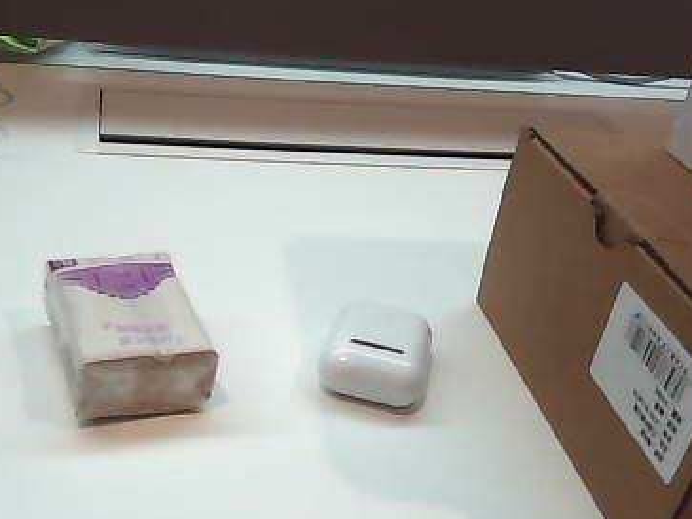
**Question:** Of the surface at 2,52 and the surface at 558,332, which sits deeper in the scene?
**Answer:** the surface at 2,52

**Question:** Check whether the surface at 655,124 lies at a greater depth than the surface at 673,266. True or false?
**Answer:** true

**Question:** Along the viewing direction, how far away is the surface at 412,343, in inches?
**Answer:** about 13.8 in

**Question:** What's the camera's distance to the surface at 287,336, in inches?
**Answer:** about 15.0 in

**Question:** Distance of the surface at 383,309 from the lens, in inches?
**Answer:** about 14.5 in

